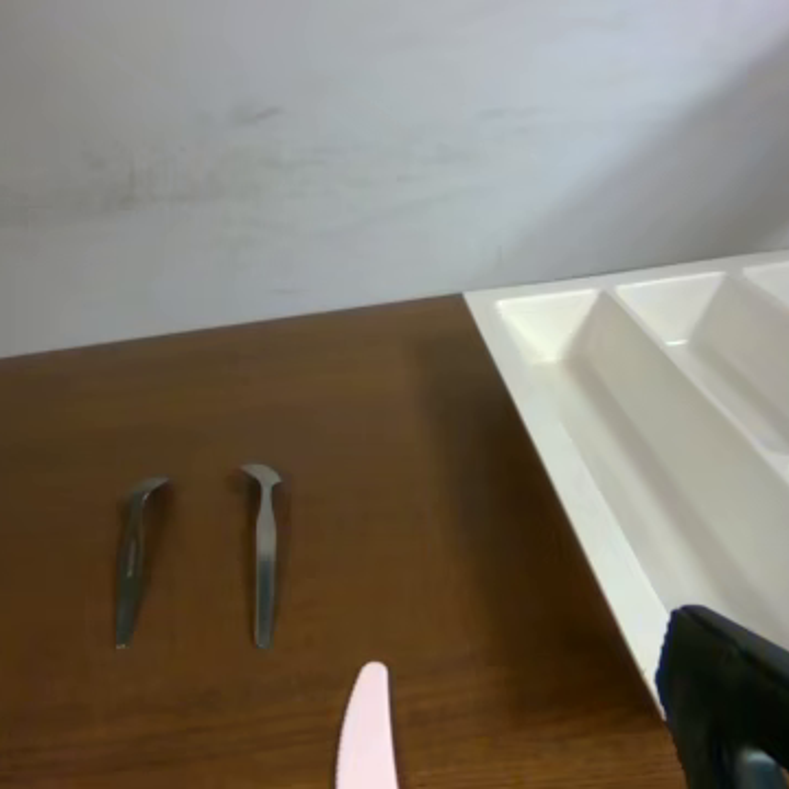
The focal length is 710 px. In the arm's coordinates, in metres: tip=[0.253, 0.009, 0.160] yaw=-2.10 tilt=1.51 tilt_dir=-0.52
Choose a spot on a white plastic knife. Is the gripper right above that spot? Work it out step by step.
White plastic knife: at (367, 744)
Spot straight below the gripper: below the image
Error right in the image: about -0.008 m
Error up in the image: about 0.102 m
Image right, in the arm's axes = (cos(yaw), sin(yaw)) = (cos(-2.10), sin(-2.10)) = (-0.505, -0.863)
Image up, in the arm's axes = (-sin(yaw), cos(yaw)) = (0.863, -0.505)
Move = error right * image right + error up * image up = -0.008 * (-0.505, -0.863) + 0.102 * (0.863, -0.505) = (0.092, -0.045) m
New position = tip + move = (0.253, 0.009) + (0.092, -0.045) = (0.345, -0.036) m
Length of the move = sqrt(0.092^2 + (-0.045)^2) = 0.102 m
Lined up (within 0.02 m)? 0.102 >= 0.02, so no
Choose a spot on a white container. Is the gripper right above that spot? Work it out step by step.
White container: at (772, 397)
Spot straight below the gripper: below the image
Error right in the image: about 0.239 m
Error up in the image: about 0.291 m
Image right, in the arm's axes = (cos(yaw), sin(yaw)) = (cos(-2.10), sin(-2.10)) = (-0.505, -0.863)
Image up, in the arm's axes = (-sin(yaw), cos(yaw)) = (0.863, -0.505)
Move = error right * image right + error up * image up = 0.239 * (-0.505, -0.863) + 0.291 * (0.863, -0.505) = (0.130, -0.353) m
New position = tip + move = (0.253, 0.009) + (0.130, -0.353) = (0.383, -0.344) m
Length of the move = sqrt(0.130^2 + (-0.353)^2) = 0.376 m
Lined up (within 0.02 m)? 0.376 >= 0.02, so no
